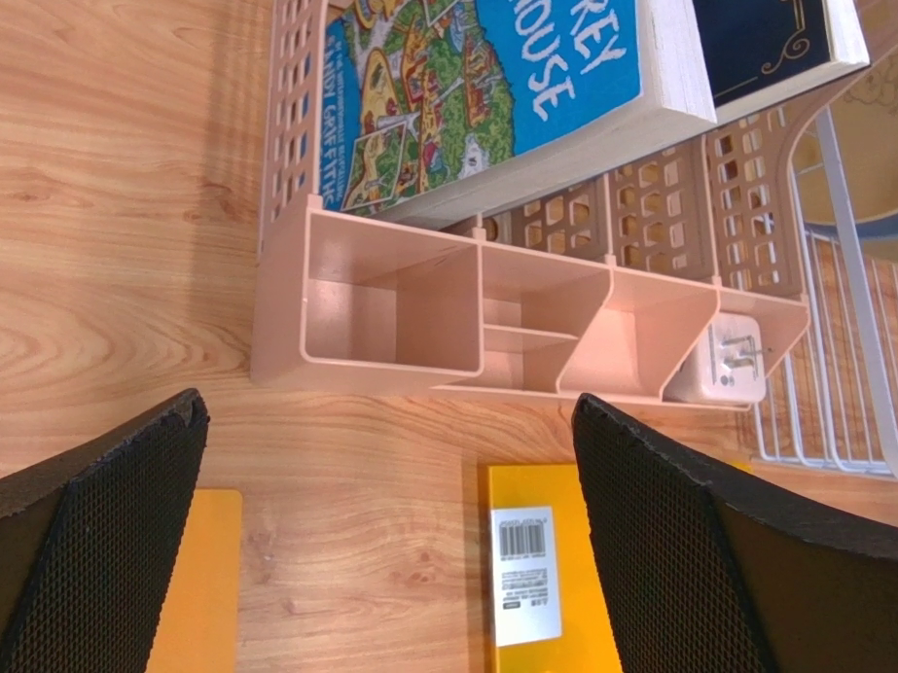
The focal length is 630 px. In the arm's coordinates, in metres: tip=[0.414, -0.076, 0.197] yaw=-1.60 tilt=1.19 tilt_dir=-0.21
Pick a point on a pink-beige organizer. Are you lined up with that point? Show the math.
Pink-beige organizer: pixel (403, 316)
Spot straight below the gripper: (234, 458)
Offset right in the image ~ 0.085 m
Offset up in the image ~ 0.082 m
Image right, in the arm's axes = (cos(yaw), sin(yaw)) = (cos(-1.60), sin(-1.60)) = (-0.029, -1.000)
Image up, in the arm's axes = (-sin(yaw), cos(yaw)) = (1.000, -0.029)
Move = offset right * image right + offset up * image up = 0.085 * (-0.029, -1.000) + 0.082 * (1.000, -0.029) = (0.080, -0.087) m
New position = tip + move = (0.414, -0.076) + (0.080, -0.087) = (0.494, -0.163) m
Length of the move = sqrt(0.080**2 + (-0.087)**2) = 0.118 m
Lined up (within 0.02 m)? 0.118 >= 0.02, so no
